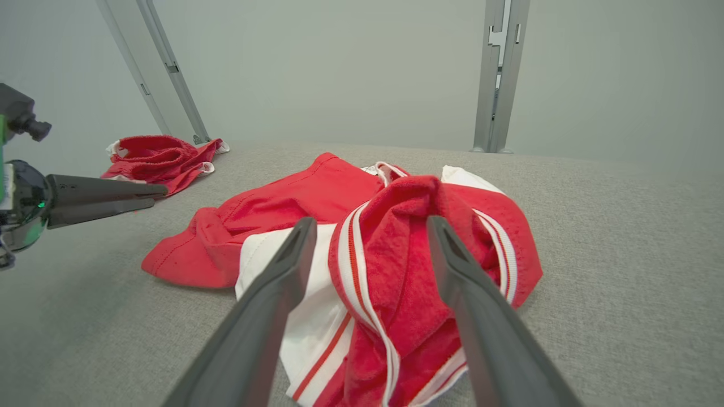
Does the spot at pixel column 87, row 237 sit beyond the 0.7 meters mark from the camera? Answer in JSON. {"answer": false}
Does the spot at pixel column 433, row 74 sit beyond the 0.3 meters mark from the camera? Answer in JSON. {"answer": true}
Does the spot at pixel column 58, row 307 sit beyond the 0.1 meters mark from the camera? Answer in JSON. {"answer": true}
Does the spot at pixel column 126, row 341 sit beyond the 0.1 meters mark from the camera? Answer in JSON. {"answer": true}
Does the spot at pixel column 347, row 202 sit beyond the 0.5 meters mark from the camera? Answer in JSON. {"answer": false}
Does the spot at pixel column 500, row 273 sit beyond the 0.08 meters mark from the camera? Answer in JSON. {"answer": true}
